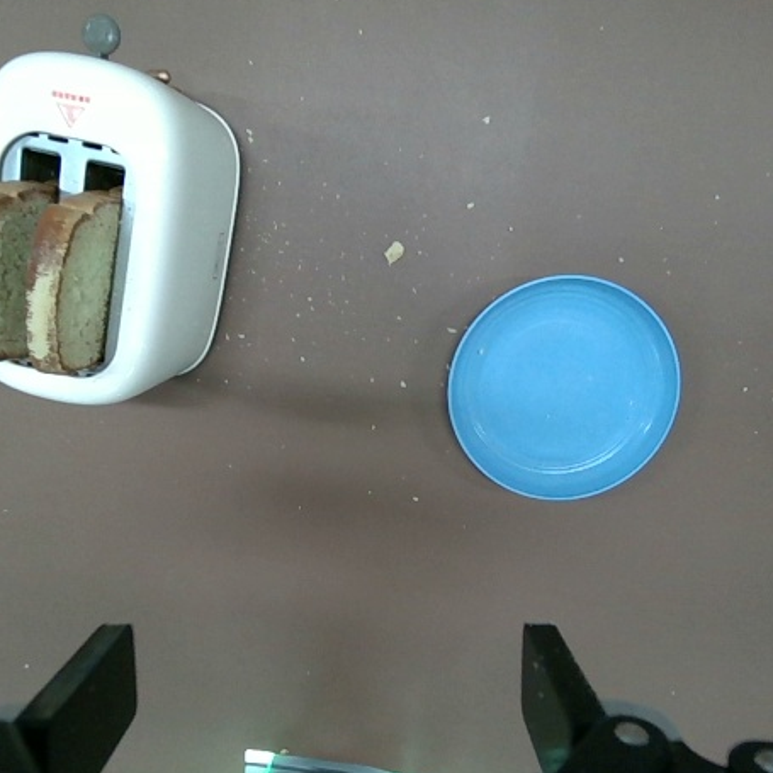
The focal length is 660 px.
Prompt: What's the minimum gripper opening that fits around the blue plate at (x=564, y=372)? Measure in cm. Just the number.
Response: 19.6

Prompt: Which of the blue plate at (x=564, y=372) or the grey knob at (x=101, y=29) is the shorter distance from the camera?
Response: grey knob

